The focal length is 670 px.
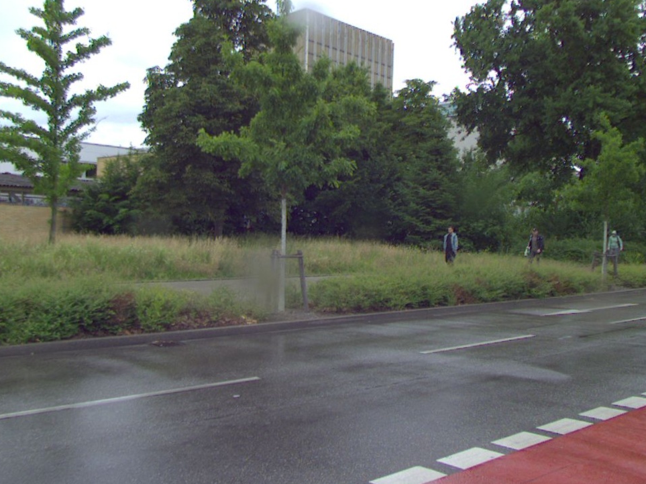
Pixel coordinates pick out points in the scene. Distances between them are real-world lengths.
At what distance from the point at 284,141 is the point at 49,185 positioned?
10.6 metres

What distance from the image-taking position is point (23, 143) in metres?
19.0

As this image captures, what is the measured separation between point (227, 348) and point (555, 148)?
34.8m

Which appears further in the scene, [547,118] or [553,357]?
[547,118]

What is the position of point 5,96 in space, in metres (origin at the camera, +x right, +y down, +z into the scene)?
(-9.02, -3.99, 18.30)

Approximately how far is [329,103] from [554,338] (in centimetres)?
561

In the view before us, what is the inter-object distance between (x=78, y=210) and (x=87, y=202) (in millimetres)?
926

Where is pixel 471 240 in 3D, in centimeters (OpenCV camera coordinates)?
(718, -8, 3320)

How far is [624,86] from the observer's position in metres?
35.9

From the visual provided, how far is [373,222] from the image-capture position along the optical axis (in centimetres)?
3596

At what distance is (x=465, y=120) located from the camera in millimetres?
39546

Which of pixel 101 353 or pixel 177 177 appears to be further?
pixel 177 177

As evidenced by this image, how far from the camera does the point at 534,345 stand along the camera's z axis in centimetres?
1024

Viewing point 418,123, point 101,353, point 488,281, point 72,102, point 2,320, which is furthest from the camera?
point 418,123

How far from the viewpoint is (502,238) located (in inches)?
1290

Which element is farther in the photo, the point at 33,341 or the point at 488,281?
the point at 488,281

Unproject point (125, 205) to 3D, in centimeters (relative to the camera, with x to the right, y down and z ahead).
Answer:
(-952, -169, 3144)

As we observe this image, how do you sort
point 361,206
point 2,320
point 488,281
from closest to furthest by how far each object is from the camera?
point 2,320 → point 488,281 → point 361,206

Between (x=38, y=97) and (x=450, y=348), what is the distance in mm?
14935

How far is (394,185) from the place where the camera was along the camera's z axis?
123ft

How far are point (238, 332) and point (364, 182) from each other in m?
28.0

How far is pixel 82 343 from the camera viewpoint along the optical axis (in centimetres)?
909

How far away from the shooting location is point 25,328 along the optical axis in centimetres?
879
